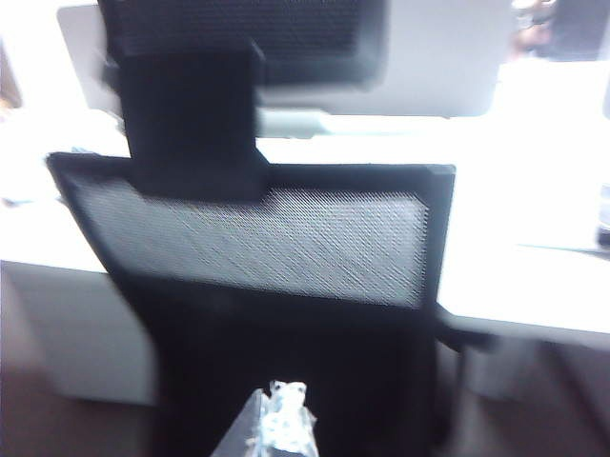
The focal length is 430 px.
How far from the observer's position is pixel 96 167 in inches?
18.22

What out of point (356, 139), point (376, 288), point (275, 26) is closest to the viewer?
point (275, 26)

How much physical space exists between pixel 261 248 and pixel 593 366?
135.1 centimetres

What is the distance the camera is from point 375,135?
44.65 inches

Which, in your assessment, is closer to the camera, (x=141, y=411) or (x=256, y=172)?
(x=256, y=172)

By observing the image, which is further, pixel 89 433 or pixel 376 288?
pixel 89 433

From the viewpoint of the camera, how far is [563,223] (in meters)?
0.699

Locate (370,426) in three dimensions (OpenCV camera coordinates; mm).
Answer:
(88, 295, 645)

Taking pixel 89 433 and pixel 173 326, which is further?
pixel 89 433

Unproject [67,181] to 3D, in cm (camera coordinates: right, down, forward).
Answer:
(-27.5, -5.2, 49.3)

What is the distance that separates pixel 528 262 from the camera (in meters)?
0.623

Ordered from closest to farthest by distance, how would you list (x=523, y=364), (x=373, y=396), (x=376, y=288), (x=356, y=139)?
1. (x=376, y=288)
2. (x=373, y=396)
3. (x=356, y=139)
4. (x=523, y=364)

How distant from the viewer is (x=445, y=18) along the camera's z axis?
3.262 ft

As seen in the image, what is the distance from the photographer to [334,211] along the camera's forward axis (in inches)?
16.59

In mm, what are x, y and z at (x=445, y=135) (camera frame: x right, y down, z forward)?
(342, -232, 1101)

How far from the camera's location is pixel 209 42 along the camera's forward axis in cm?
35.0

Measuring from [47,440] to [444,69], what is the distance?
4.942 ft

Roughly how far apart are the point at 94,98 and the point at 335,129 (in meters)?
0.779

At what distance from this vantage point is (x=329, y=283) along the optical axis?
0.497 m

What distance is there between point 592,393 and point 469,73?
1.049 metres

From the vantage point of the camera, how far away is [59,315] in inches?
46.19

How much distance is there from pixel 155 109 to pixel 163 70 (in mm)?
33

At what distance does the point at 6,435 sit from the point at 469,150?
1528 millimetres
